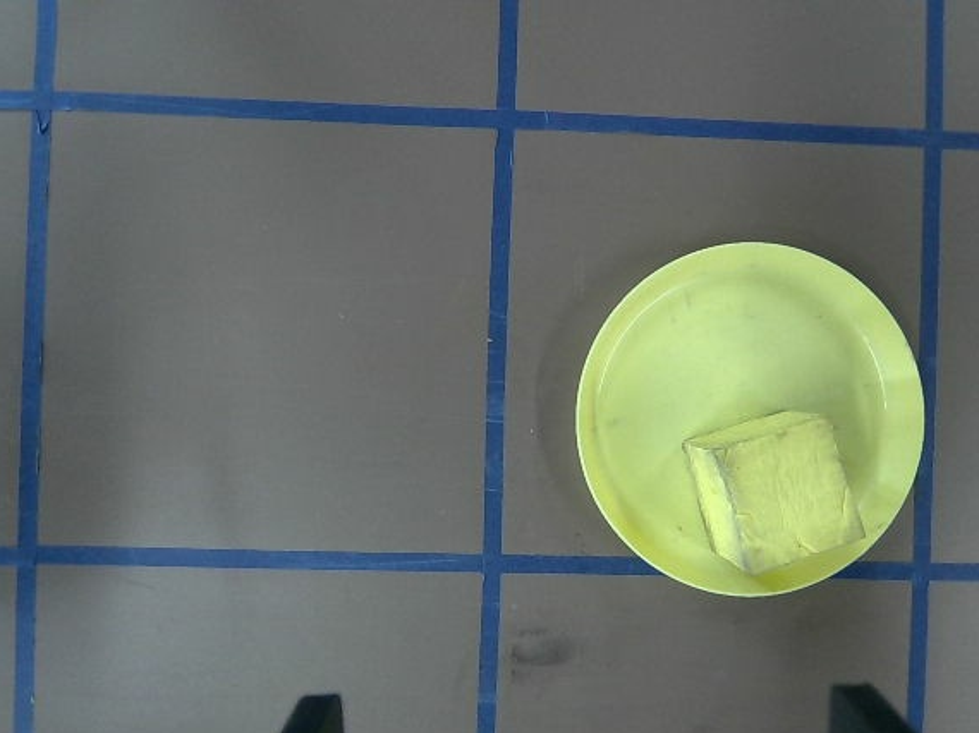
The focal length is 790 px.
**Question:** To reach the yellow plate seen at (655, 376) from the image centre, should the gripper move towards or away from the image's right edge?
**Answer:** towards

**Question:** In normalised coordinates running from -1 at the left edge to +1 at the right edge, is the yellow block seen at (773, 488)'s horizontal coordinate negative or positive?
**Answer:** positive

